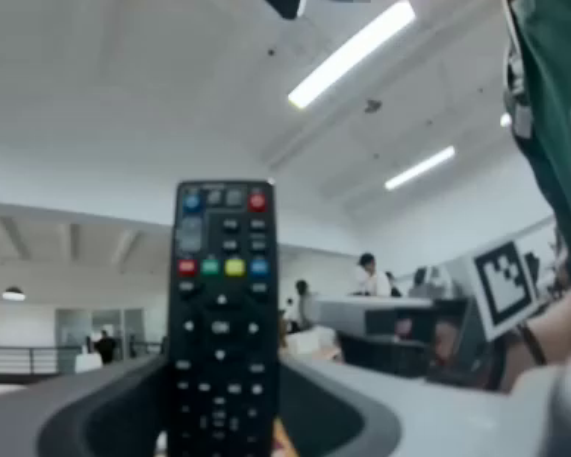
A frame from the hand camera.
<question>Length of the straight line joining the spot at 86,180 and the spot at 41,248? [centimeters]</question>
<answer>About 501cm.</answer>
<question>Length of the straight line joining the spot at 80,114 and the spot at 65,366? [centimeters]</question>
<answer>About 700cm.</answer>
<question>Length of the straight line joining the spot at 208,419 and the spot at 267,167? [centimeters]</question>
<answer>About 362cm.</answer>
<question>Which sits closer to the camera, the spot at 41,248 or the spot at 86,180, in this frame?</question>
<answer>The spot at 86,180.</answer>
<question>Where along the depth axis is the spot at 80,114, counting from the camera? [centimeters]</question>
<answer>About 149cm.</answer>
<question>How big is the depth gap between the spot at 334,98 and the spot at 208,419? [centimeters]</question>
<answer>About 278cm.</answer>
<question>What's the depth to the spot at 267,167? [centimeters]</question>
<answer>About 353cm.</answer>
